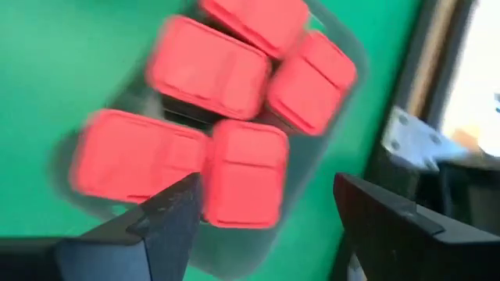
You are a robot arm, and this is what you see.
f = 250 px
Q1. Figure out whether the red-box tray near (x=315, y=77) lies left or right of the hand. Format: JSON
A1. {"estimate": "right"}

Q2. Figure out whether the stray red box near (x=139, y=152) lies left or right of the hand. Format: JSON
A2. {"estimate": "left"}

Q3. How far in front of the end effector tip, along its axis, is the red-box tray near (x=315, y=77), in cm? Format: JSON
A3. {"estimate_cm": 9}

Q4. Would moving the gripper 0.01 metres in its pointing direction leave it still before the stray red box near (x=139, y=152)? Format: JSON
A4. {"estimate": true}

